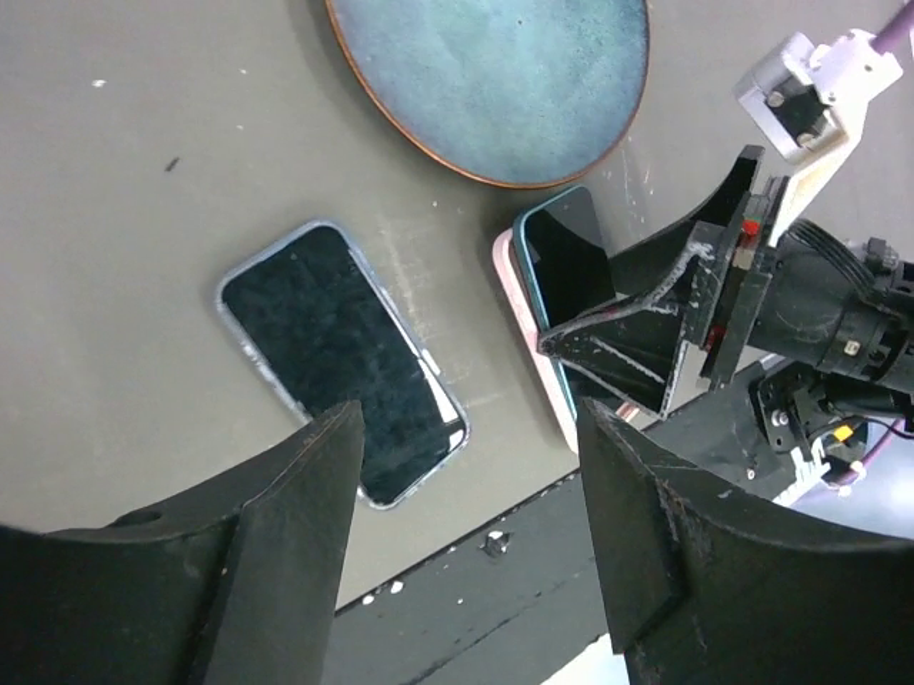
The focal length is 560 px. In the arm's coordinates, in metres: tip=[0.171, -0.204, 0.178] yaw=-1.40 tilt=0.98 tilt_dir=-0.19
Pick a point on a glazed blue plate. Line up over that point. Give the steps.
Glazed blue plate: pixel (519, 92)
Spot straight below the gripper: (329, 386)
Error right in the picture ≈ 0.110 m
Error up in the picture ≈ 0.175 m
Picture right, in the arm's axes = (cos(yaw), sin(yaw)) = (cos(-1.40), sin(-1.40)) = (0.170, -0.985)
Picture up, in the arm's axes = (-sin(yaw), cos(yaw)) = (0.985, 0.170)
Move = error right * picture right + error up * picture up = 0.110 * (0.170, -0.985) + 0.175 * (0.985, 0.170) = (0.191, -0.079) m
Target = tip + move = (0.171, -0.204) + (0.191, -0.079) = (0.362, -0.283) m
Length of the move = sqrt(0.191^2 + (-0.079)^2) = 0.207 m
Lined up before the move (within 0.02 m)? 0.207 >= 0.02, so no
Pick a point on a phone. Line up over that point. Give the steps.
Phone: pixel (306, 306)
Spot straight below the gripper: (329, 386)
Error right in the picture ≈ -0.013 m
Error up in the picture ≈ 0.041 m
Picture right, in the arm's axes = (cos(yaw), sin(yaw)) = (cos(-1.40), sin(-1.40)) = (0.170, -0.985)
Picture up, in the arm's axes = (-sin(yaw), cos(yaw)) = (0.985, 0.170)
Move = error right * picture right + error up * picture up = -0.013 * (0.170, -0.985) + 0.041 * (0.985, 0.170) = (0.038, 0.020) m
Target = tip + move = (0.171, -0.204) + (0.038, 0.020) = (0.209, -0.184) m
Length of the move = sqrt(0.038^2 + 0.020^2) = 0.043 m
Lined up before the move (within 0.02 m)? 0.043 >= 0.02, so no
